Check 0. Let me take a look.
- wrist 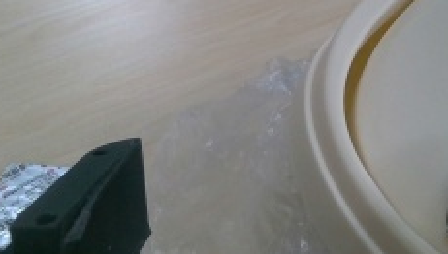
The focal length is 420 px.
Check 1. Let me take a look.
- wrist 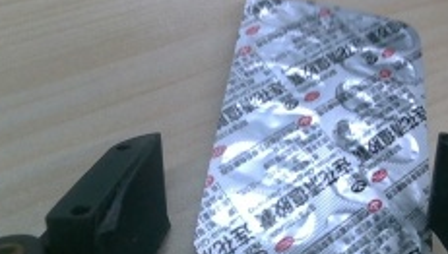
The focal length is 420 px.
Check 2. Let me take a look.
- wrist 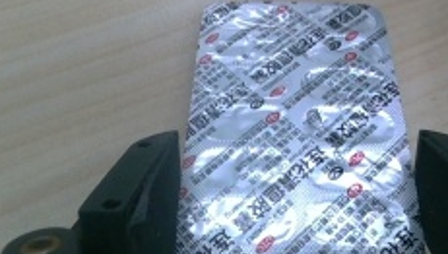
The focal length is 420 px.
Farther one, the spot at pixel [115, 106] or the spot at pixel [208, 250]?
The spot at pixel [115, 106]
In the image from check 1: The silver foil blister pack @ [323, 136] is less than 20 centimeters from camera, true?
Yes
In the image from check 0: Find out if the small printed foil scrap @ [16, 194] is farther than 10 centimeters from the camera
Yes
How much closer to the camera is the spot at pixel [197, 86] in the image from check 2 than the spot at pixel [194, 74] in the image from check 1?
2.2 centimeters
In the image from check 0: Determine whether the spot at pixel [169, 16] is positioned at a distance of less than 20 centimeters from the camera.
No
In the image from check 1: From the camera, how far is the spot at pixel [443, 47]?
14.3 centimeters
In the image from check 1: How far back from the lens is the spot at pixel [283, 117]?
11.7 centimeters
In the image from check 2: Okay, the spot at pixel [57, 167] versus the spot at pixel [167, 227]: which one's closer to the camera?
The spot at pixel [167, 227]
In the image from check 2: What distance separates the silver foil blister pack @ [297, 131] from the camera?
9.8 centimeters
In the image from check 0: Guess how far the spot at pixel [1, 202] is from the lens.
24.4 centimeters
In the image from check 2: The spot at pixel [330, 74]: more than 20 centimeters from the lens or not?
No
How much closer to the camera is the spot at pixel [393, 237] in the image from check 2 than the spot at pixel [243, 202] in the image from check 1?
2.0 centimeters
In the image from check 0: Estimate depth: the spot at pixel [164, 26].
35.3 centimeters
